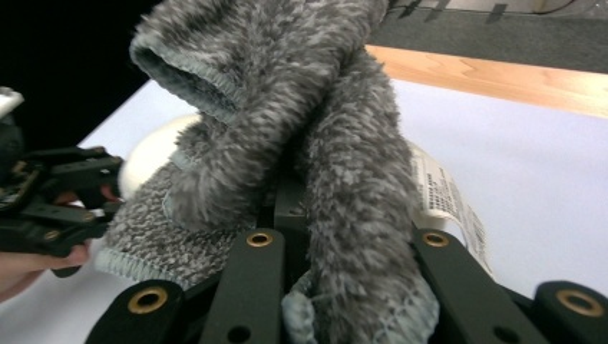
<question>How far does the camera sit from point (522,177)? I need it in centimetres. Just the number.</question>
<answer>24</answer>
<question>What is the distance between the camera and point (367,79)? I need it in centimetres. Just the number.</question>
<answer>9</answer>
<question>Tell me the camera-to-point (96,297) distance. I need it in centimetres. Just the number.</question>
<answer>30</answer>
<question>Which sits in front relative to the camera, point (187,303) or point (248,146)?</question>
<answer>point (187,303)</answer>
